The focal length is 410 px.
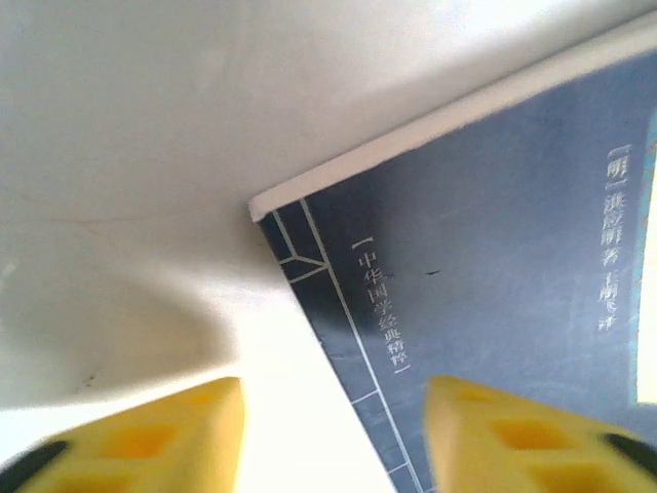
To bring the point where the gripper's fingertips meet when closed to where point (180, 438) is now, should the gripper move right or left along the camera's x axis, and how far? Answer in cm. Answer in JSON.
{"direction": "left", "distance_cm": 2.6}

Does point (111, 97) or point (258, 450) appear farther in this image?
point (258, 450)

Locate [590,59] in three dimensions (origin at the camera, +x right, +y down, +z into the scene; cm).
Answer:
(5.1, -3.6, 7.7)

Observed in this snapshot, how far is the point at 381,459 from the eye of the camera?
13.6cm

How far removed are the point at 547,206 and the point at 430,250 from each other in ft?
0.096

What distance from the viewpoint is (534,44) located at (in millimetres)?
81

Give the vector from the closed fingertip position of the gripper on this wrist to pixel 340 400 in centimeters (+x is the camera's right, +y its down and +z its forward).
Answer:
(0.2, 1.2, 3.0)

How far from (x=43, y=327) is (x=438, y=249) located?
81 millimetres

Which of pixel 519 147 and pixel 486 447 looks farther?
pixel 519 147

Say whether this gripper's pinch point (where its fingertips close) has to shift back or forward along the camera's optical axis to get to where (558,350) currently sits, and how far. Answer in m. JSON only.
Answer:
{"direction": "forward", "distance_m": 0.029}

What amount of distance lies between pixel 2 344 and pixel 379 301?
2.96 inches

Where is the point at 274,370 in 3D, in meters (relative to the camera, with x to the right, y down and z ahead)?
(-0.014, 0.033, 0.106)

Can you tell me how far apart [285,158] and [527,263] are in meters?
0.066

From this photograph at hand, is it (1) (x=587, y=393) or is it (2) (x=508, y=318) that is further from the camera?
(1) (x=587, y=393)

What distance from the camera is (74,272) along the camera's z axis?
0.072 m

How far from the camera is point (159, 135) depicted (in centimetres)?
6.5

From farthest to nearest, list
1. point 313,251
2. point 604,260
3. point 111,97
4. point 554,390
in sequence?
point 554,390
point 604,260
point 313,251
point 111,97

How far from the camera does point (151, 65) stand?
59 millimetres

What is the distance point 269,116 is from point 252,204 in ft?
0.054

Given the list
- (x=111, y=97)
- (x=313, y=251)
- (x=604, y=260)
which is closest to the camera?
(x=111, y=97)

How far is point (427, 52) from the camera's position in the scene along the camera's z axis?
2.89 inches

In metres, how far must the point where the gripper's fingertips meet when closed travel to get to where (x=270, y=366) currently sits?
0.020

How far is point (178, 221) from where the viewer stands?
7.4cm

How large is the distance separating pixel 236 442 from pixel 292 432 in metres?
0.041

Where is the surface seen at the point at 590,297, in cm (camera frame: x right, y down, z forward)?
(7.3, 1.4, 11.2)

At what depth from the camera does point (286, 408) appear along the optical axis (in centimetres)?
11.6

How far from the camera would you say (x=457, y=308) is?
104mm
